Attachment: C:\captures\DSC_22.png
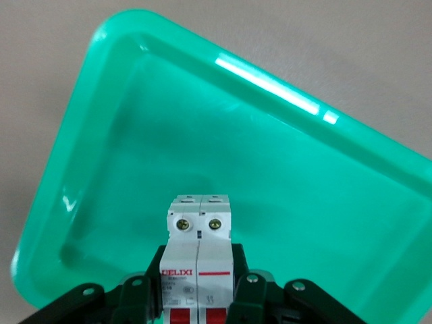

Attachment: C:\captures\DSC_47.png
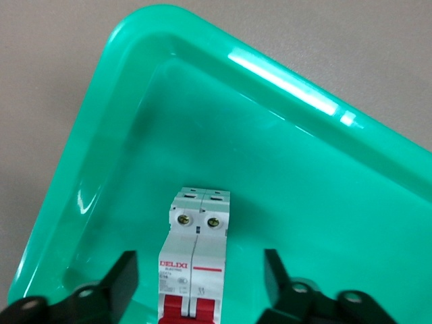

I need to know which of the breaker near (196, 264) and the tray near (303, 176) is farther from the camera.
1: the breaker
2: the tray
2
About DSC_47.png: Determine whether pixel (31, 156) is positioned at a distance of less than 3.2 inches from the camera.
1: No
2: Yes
1
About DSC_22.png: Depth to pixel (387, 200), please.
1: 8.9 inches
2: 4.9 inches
1
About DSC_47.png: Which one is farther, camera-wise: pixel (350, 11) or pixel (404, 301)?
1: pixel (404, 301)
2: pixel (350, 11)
1
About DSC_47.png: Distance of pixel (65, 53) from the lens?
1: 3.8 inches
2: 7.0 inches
2
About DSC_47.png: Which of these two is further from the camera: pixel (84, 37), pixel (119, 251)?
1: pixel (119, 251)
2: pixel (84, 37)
1
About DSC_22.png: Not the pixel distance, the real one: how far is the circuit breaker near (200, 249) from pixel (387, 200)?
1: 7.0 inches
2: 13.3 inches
1
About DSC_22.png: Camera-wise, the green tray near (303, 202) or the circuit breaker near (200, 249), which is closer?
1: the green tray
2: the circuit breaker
2
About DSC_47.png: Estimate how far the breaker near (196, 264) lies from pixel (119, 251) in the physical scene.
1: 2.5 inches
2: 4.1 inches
2
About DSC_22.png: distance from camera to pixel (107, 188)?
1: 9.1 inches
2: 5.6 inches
1
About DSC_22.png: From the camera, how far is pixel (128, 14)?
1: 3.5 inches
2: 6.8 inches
2
